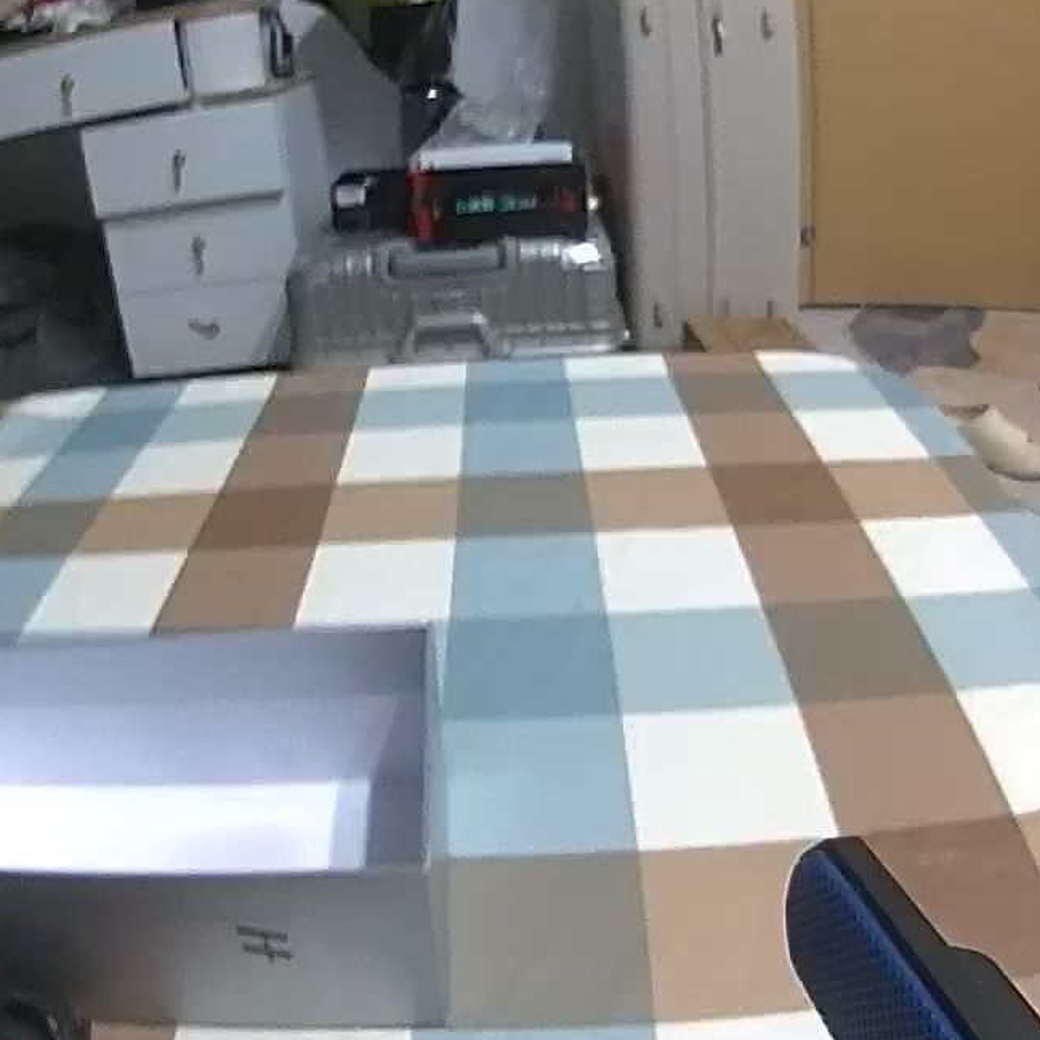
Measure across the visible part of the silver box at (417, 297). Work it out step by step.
Real size ≈ 45.5 cm
Endpoints: (292, 304), (619, 287)
Size in pixels = √((619 − 292)² + (304 − 287)²) = 327 px
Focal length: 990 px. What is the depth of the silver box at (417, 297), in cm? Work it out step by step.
Depth = focal length × real size ÷ size in pixels = 990 × 45.5 ÷ 327 = 137.8 cm
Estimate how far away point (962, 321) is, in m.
1.822
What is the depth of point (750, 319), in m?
1.440
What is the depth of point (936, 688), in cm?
31.7
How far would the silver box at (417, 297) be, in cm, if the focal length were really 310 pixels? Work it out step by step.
Depth = focal length × real size ÷ size in pixels = 310 × 45.5 ÷ 327 = 43.1 cm
